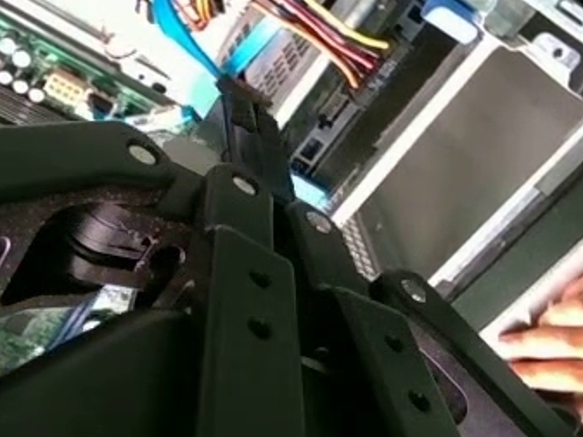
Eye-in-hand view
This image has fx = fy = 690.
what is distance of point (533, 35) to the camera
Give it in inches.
Looks like 9 inches.
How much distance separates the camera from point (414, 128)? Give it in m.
0.24 meters or so.
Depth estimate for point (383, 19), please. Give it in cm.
23 centimeters or so.
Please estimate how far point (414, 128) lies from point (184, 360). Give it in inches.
About 7 inches, straight-line.
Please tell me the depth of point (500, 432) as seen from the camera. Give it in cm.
11 centimeters.
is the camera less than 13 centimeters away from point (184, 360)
yes
